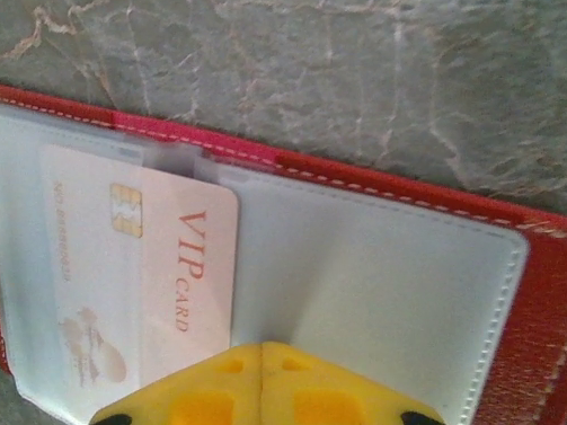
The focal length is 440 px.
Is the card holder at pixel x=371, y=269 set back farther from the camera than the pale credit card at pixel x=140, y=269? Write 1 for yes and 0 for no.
0
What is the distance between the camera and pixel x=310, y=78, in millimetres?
Estimated at 81 mm.
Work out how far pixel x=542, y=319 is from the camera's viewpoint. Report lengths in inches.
Looks like 3.0 in.
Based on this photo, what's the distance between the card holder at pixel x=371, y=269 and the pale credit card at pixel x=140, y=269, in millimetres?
Roughly 59 mm in a straight line.
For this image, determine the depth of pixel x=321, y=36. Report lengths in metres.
That's 0.078 m.
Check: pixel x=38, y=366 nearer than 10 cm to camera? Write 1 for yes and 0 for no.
0
